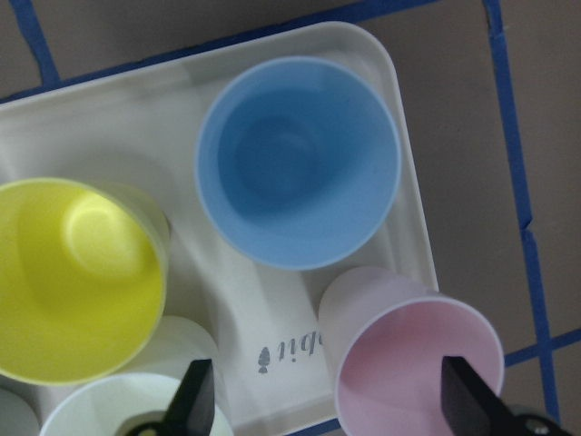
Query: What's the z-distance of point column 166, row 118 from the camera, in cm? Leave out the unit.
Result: 21.9
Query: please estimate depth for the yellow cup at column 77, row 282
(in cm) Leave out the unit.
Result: 21.0
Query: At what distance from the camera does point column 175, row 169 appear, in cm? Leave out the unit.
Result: 22.3
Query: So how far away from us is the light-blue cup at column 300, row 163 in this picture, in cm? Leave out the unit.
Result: 23.0
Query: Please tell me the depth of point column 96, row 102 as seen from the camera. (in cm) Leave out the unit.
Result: 21.3
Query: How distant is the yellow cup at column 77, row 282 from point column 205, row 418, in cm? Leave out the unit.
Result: 11.4
